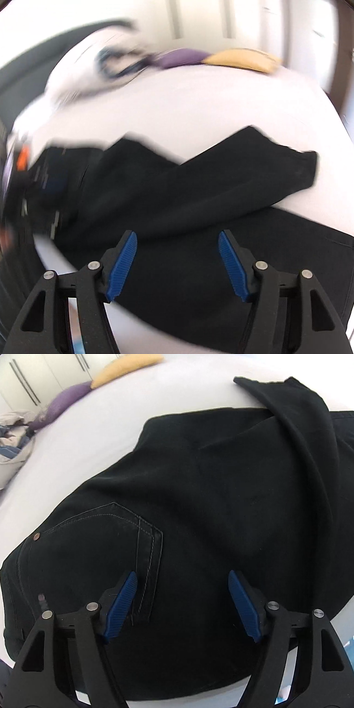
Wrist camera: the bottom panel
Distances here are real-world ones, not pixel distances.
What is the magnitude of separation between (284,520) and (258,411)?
156 mm

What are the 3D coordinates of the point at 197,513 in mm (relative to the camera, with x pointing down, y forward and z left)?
(-13, 122, -15)

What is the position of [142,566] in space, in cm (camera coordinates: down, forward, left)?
(2.7, 12.2, 2.6)

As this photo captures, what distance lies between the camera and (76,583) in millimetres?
126

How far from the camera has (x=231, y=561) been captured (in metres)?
0.113

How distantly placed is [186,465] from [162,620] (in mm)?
126

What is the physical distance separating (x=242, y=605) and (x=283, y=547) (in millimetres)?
57

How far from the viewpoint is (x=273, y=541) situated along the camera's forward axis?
4.31 inches

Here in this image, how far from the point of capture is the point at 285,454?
12.8 centimetres

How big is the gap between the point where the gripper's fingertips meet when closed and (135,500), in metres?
0.072

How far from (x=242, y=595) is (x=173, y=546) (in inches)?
2.38

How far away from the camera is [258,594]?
0.261 feet

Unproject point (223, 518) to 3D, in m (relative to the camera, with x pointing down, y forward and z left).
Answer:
(-0.009, 0.119, -0.033)

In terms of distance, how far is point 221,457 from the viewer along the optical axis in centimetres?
13.9

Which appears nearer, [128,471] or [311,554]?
[311,554]

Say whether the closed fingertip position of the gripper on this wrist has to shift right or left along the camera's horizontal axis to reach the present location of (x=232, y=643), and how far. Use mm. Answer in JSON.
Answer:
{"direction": "right", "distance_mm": 34}

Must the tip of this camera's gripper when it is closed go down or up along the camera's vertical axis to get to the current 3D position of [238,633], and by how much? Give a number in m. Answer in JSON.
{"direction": "down", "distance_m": 0.039}

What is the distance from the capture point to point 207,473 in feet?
0.446

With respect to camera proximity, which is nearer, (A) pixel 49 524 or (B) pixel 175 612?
(B) pixel 175 612

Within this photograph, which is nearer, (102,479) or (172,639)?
(172,639)

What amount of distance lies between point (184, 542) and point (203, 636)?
7.1cm

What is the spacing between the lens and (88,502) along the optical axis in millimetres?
146

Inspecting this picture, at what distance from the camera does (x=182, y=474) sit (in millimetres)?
134

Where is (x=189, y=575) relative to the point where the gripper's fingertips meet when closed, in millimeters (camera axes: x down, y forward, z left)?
(-3, -15, -4)
